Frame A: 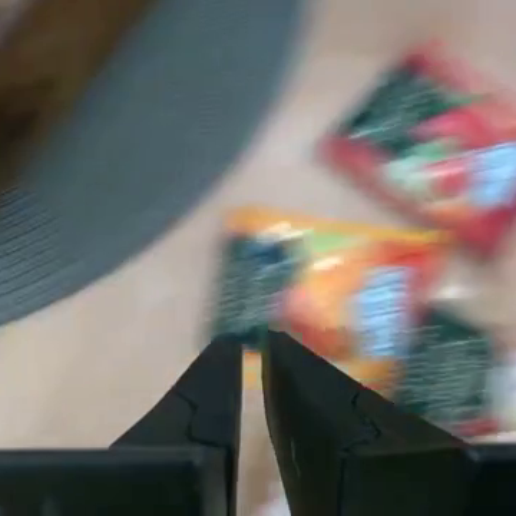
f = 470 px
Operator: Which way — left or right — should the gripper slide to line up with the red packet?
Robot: right
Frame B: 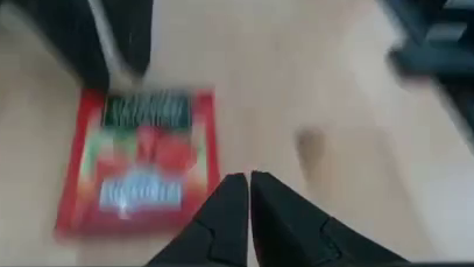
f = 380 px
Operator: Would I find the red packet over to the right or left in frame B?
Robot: left
